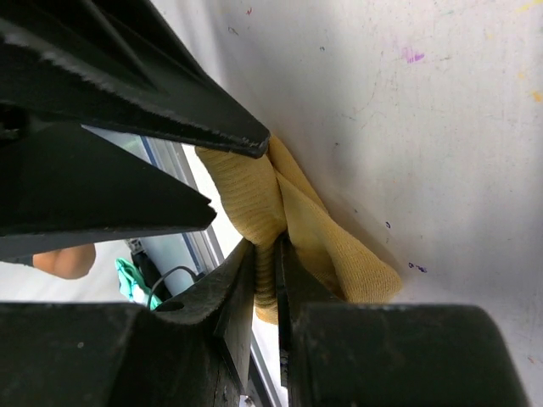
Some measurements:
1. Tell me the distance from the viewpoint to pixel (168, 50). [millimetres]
100
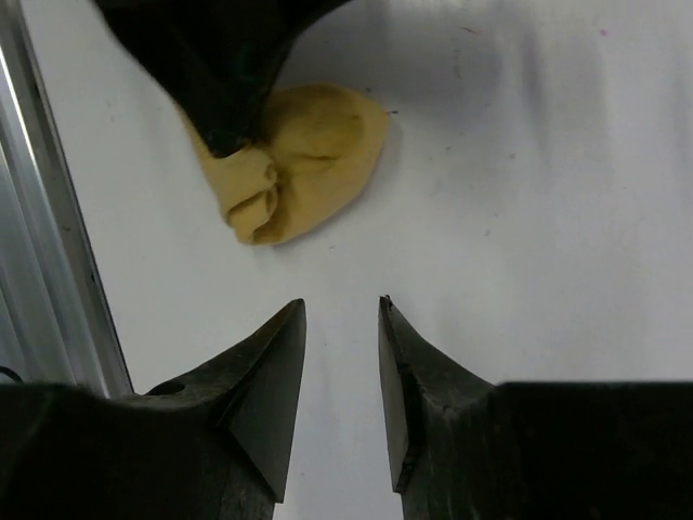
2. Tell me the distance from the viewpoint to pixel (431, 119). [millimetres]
209
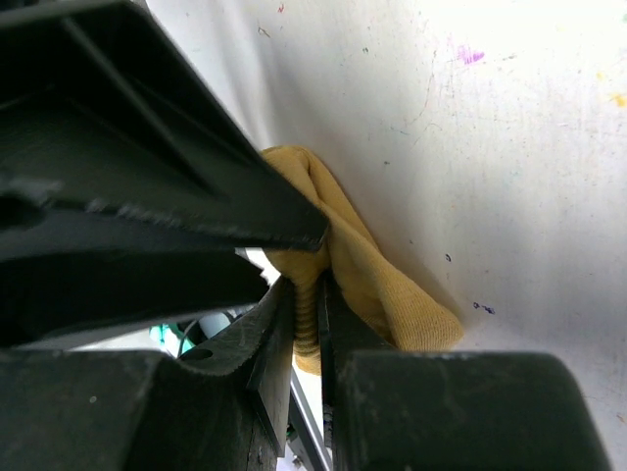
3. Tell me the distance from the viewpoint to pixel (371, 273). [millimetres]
115
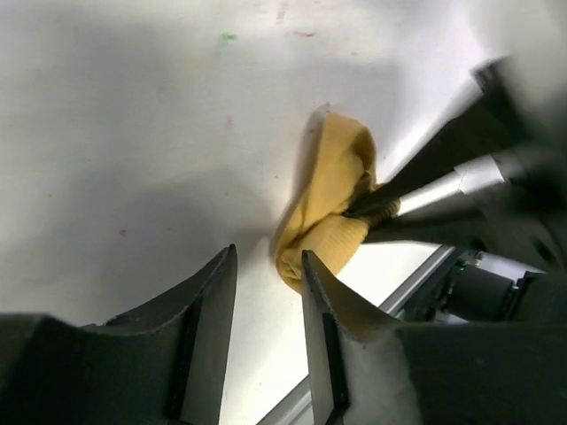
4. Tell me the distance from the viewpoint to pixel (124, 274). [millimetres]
123
